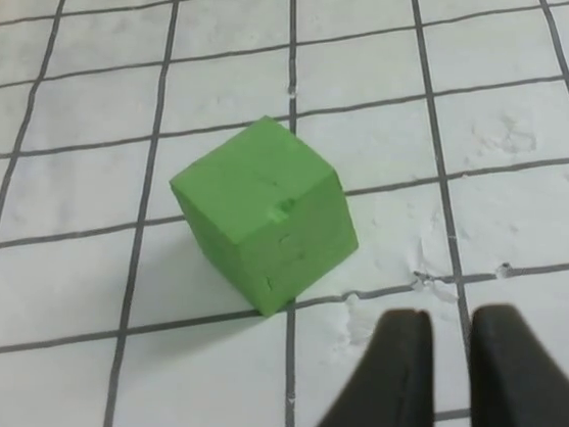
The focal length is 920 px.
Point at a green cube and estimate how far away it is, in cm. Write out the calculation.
Pixel: (264, 214)
Edge pixels: (217, 147), (322, 277)
Size in pixels = sqrt((322 - 217)^2 + (277 - 147)^2) = 167 px
True size ≈ 4.8 cm
Distance = focal length * true size / size in pixels = 920 * 4.8 / 167 = 26.4 cm
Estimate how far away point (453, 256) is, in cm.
27.3
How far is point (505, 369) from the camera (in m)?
0.097
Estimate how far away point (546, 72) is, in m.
0.328
